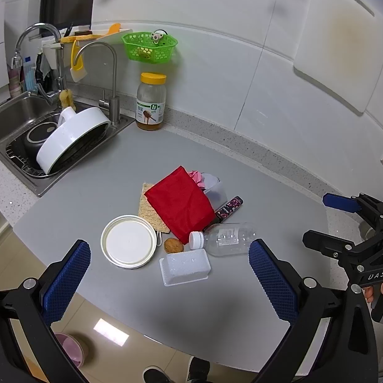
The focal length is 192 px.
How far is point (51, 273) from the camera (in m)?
0.074
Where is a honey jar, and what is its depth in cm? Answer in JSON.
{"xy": [151, 102], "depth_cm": 49.7}
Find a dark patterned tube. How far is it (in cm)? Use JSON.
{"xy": [229, 207], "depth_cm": 39.2}
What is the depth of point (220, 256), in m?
0.338
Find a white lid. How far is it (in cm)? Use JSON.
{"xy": [129, 241], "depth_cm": 31.7}
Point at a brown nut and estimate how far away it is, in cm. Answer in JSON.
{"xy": [173, 245], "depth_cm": 32.7}
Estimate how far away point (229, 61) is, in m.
0.405
